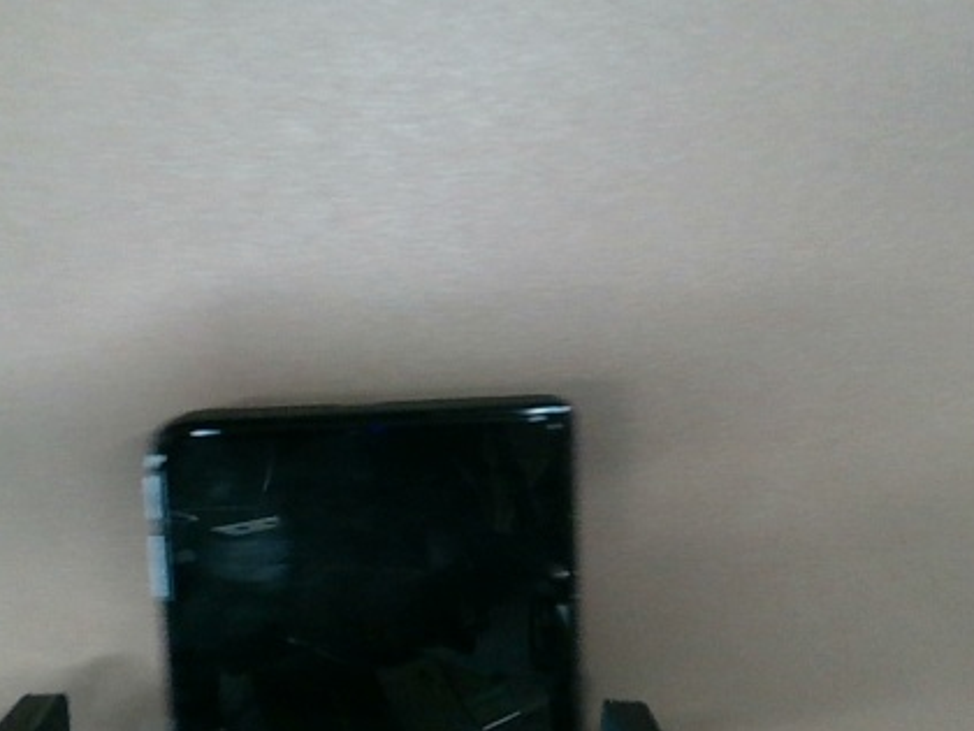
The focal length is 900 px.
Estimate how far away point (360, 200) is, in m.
0.153
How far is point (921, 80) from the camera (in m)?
0.152
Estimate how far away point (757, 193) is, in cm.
15.4
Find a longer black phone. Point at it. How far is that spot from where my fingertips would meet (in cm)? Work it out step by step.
Where the fingertips would meet: pixel (338, 719), depth: about 16.4 cm
Longer black phone: pixel (365, 660), depth: about 14.7 cm
Ahead = object depth - fingertip depth = 14.7 - 16.4 = -1.7 cm
Right of the fingertips: about 0.6 cm
Down from the fingertips: about -1.6 cm
Straight-line distance = sqrt(ahead^2 + right^2 + down^2) = sqrt((-1.7)^2 + 0.6^2 + (-1.6)^2) = 2.4 cm
